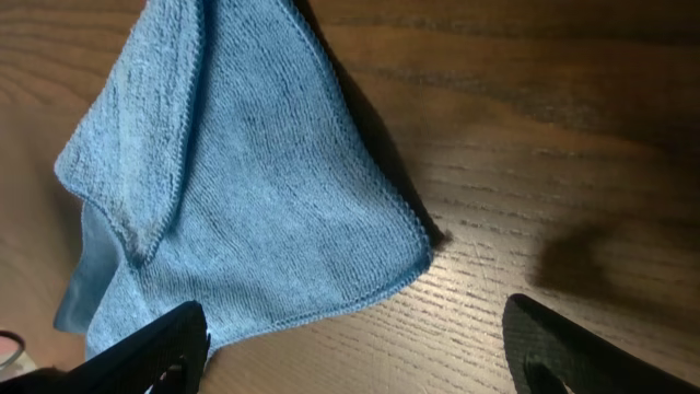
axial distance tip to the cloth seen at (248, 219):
0.069 metres
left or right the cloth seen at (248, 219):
left
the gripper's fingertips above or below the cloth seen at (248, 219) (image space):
below
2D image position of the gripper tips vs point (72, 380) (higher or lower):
higher
